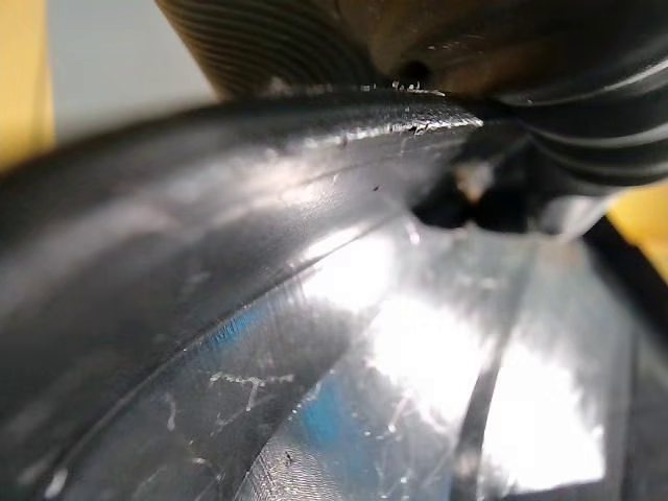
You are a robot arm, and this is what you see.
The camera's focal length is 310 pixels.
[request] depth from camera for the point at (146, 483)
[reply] approx. 6.0 centimeters
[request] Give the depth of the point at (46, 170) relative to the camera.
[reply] approx. 3.8 centimeters
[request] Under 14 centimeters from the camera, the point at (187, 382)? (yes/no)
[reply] yes
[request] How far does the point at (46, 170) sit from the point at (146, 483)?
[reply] approx. 5.8 centimeters
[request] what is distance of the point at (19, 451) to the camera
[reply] approx. 5.0 centimeters
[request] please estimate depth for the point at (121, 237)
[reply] approx. 4.4 centimeters
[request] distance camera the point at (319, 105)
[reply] approx. 4.8 centimeters
